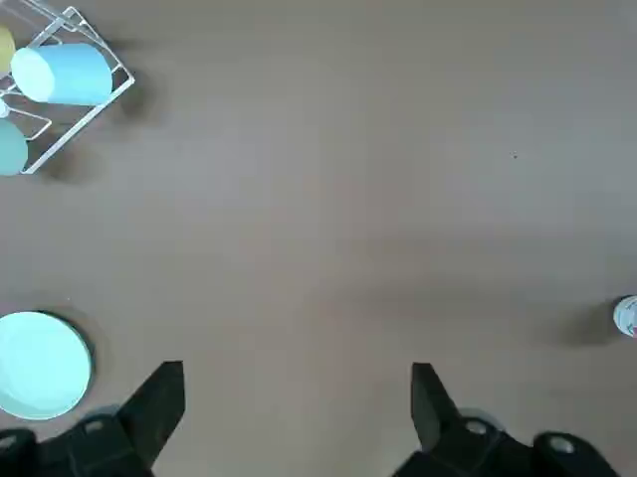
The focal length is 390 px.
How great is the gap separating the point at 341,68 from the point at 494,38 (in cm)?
23.4

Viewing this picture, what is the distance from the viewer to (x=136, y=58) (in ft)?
1.921

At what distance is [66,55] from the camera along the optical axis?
0.460 m

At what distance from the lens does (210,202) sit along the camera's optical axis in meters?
0.613

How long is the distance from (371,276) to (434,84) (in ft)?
1.028

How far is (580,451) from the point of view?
3.40 inches

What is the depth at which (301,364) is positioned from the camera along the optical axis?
2.122ft

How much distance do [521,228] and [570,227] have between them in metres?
0.081

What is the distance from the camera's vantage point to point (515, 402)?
2.145ft

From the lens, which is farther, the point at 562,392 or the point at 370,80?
the point at 562,392

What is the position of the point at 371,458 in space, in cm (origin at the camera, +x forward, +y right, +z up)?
(66.8, 9.0, -37.4)

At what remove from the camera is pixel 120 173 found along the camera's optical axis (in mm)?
608

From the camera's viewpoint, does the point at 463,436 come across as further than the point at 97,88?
No

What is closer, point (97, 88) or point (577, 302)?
point (97, 88)

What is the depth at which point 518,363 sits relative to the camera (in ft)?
2.115

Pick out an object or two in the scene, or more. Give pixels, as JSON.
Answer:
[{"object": "bottle", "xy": [627, 316]}]

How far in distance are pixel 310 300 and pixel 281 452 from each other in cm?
27.8

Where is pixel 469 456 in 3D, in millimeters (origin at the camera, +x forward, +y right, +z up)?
(84, 33, -47)
